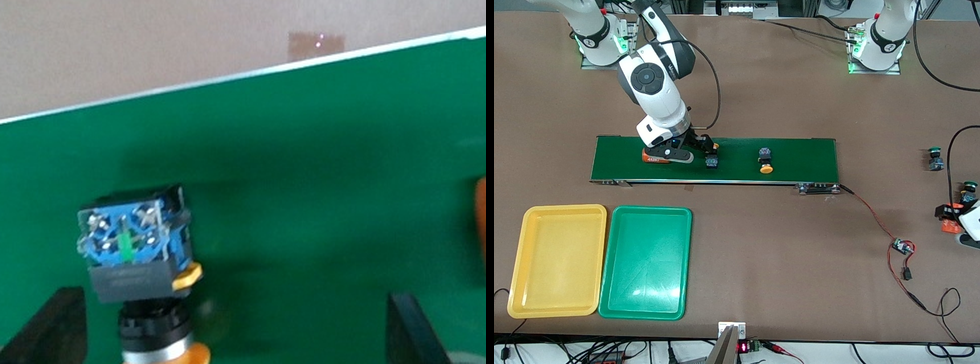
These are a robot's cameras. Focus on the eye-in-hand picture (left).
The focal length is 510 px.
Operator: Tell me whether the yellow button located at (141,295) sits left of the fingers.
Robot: Yes.
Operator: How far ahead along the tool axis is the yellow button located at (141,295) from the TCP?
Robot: Approximately 24 millimeters.
